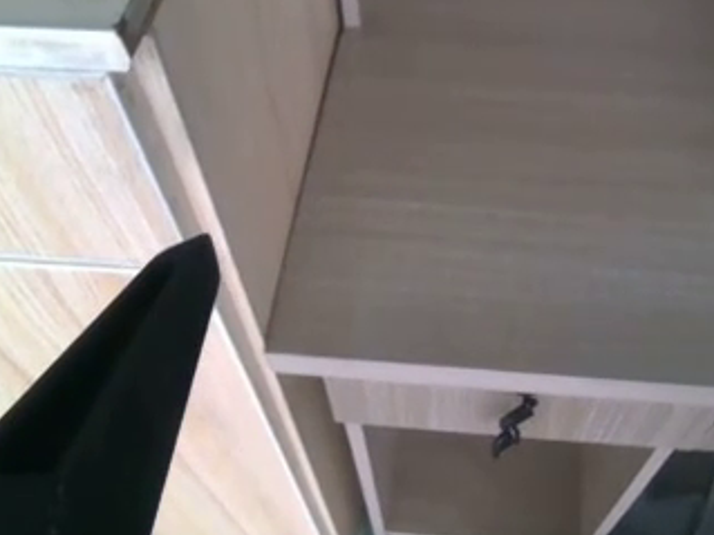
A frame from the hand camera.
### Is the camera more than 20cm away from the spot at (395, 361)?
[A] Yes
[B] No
A

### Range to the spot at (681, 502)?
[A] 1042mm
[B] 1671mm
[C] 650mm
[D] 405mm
A

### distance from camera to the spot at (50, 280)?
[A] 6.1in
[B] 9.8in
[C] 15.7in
C

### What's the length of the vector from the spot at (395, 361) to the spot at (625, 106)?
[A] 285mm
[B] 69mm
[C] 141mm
A

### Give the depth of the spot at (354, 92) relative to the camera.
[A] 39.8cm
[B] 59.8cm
B

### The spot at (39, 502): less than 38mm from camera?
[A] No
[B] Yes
A

